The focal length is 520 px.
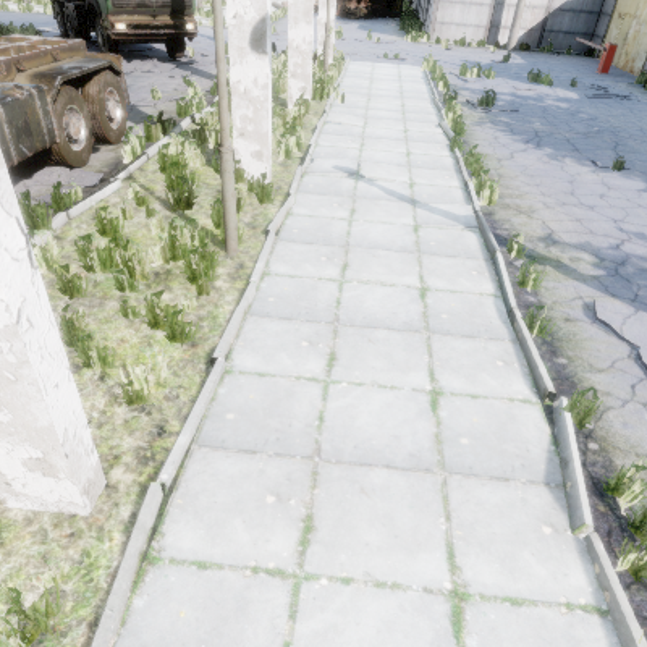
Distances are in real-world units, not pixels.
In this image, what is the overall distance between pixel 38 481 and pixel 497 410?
3703 millimetres

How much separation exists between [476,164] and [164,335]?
760cm

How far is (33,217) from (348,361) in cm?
460

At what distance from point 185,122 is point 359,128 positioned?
4098 millimetres

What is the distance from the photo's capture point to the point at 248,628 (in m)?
2.88

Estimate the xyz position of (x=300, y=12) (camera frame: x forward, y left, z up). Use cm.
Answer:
(1329, 56, 739)

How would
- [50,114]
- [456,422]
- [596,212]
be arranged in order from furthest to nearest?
[596,212], [50,114], [456,422]

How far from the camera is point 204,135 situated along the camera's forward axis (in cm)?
1115

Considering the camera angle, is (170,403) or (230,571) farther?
(170,403)

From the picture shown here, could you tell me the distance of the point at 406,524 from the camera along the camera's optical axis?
3544 millimetres

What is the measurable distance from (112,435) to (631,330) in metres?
5.51

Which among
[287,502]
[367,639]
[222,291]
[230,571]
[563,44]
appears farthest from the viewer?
[563,44]

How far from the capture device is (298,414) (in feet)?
14.6

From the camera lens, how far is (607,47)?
76.3ft

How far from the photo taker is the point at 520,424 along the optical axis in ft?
14.7

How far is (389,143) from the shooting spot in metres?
12.1

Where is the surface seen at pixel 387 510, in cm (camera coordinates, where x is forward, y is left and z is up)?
(364, -47, -137)

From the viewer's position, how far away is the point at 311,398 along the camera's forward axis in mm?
4637

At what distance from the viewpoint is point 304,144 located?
1162 centimetres

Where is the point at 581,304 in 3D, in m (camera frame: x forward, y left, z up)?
(6.36, -3.15, 0.20)

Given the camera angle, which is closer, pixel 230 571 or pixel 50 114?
pixel 230 571

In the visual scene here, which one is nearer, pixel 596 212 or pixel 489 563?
pixel 489 563

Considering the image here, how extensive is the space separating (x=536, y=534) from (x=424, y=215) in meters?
5.89
